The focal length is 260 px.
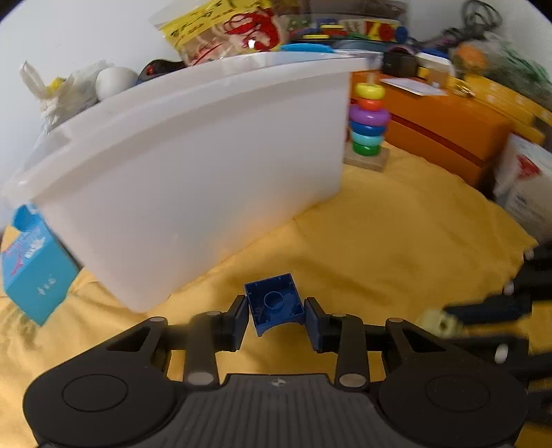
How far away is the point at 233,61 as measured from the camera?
0.812 ft

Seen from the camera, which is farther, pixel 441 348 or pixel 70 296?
pixel 70 296

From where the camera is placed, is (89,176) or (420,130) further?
(420,130)

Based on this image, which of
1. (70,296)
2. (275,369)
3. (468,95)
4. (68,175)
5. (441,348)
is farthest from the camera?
(468,95)

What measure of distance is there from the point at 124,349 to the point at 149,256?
0.093m

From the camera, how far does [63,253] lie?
18.6 centimetres

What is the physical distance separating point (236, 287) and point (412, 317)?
0.129 metres

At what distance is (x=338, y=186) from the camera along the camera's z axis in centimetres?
25.8

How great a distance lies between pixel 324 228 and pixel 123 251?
0.162m

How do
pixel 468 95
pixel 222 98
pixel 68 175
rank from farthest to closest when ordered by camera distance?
1. pixel 468 95
2. pixel 222 98
3. pixel 68 175

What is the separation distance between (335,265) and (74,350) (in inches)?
8.96

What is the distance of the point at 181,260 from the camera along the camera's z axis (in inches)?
6.96

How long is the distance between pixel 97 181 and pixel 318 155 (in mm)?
170

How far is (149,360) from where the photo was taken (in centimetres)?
6.5

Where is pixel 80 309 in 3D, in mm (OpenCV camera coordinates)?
(-174, 58, 176)

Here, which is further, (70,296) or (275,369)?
(70,296)

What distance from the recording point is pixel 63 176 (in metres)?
0.089

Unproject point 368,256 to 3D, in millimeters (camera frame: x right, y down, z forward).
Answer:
(75, 9, 199)

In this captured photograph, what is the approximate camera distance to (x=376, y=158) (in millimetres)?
289

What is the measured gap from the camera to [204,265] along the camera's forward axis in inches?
7.66

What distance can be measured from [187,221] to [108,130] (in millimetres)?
83

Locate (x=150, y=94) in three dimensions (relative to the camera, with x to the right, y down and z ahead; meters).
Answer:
(-0.134, -0.161, 0.216)

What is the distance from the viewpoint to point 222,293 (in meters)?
0.182
